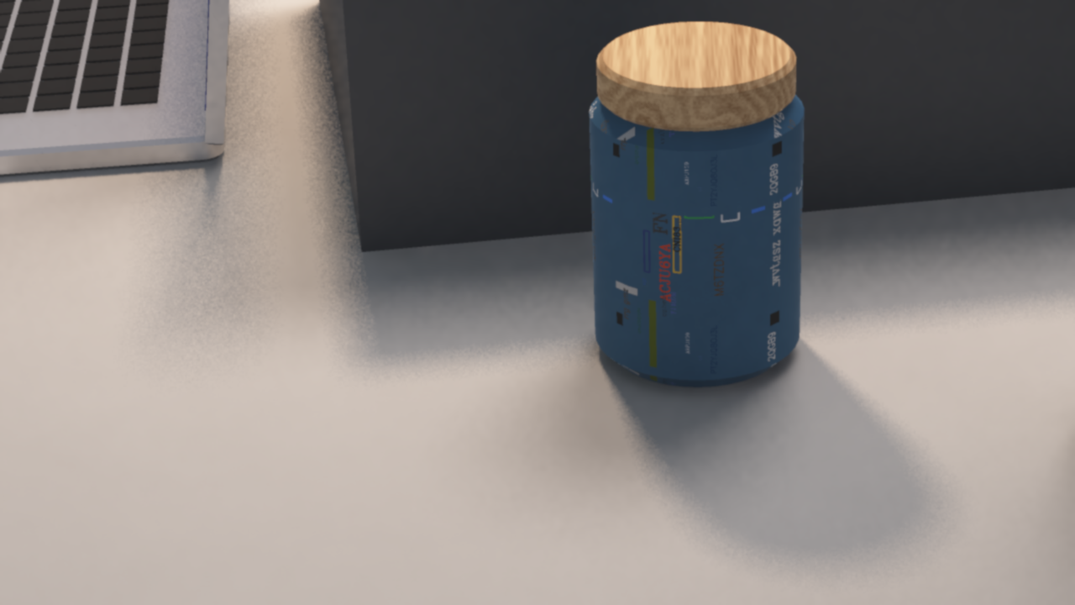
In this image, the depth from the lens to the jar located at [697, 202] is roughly 74.5 cm.
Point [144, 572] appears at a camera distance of 69.1 cm.
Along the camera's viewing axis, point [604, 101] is 75.6 cm out.
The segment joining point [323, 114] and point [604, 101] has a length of 28.8 cm.
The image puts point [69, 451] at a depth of 75.8 cm.
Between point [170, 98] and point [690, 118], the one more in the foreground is point [690, 118].
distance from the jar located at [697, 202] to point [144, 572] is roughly 21.2 cm
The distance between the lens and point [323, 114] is 101.8 cm.
